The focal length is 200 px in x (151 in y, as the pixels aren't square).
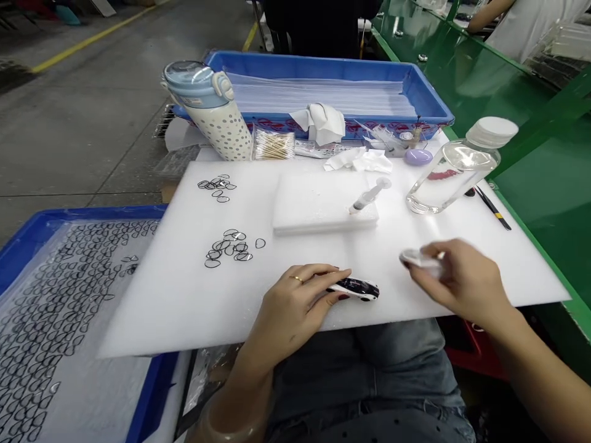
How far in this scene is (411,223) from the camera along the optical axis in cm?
28.6

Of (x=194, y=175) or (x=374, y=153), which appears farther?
(x=194, y=175)

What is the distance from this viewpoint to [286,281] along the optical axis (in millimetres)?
230

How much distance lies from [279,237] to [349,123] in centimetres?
34.0

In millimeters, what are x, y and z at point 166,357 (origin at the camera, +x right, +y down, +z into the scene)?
(-210, 308, 406)

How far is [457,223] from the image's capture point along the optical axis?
0.894 feet

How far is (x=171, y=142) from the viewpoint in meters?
0.537

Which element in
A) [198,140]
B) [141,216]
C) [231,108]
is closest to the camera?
[231,108]

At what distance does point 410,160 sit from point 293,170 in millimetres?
236

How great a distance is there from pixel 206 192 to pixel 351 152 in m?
0.277

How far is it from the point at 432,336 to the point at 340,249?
0.946 ft

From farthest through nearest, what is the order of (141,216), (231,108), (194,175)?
1. (141,216)
2. (194,175)
3. (231,108)

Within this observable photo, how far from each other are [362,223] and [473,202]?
23.0 cm

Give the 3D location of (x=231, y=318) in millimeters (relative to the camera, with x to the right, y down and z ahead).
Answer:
(-71, 154, 262)

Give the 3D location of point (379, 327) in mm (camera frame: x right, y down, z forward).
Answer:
(148, 251, 320)

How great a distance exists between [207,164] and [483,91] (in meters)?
2.007

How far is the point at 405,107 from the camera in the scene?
479 millimetres

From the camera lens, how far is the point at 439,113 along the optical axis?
0.379 m

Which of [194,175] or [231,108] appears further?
[194,175]

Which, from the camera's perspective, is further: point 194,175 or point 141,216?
point 141,216

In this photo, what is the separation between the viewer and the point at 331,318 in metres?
0.229

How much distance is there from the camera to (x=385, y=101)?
509mm

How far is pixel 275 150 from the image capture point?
16.27 inches
